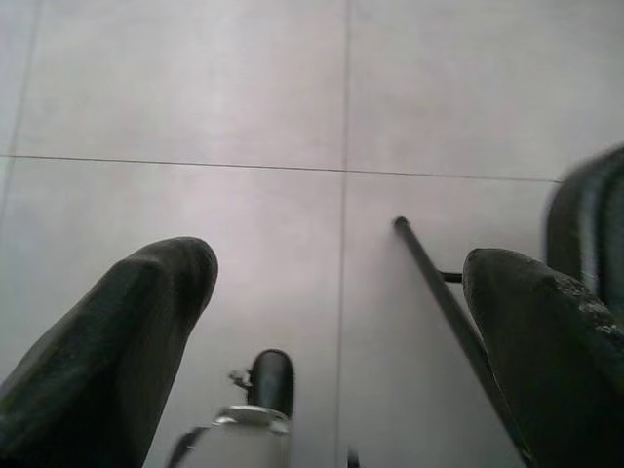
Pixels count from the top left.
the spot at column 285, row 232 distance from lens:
668 millimeters.
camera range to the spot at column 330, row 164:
696 millimeters.
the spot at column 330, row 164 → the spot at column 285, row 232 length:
145 millimeters.
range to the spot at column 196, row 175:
679 millimeters.
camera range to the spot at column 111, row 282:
68 millimeters.
